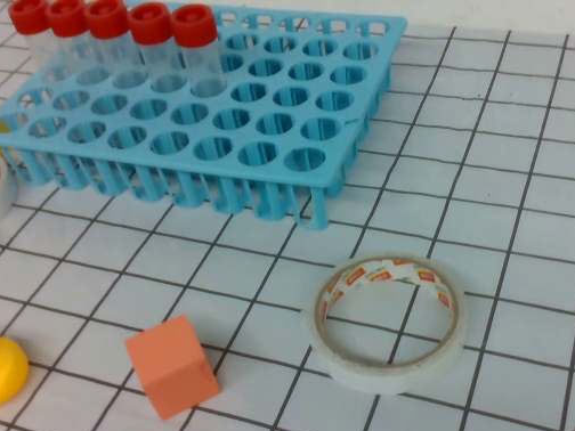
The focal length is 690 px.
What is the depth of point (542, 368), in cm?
38.8
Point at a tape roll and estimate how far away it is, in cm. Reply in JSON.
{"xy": [370, 376], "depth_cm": 37.4}
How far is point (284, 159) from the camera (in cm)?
45.4
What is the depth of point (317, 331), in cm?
39.7
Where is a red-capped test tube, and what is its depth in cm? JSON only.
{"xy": [113, 37], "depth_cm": 50.6}
